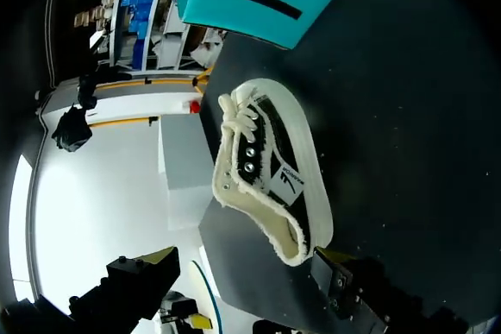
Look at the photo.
Prompt: Does the shoe surpass 66 mm in width?
Response: yes

Prompt: the depth at the shoe? A rough figure will do.
Response: around 183 mm

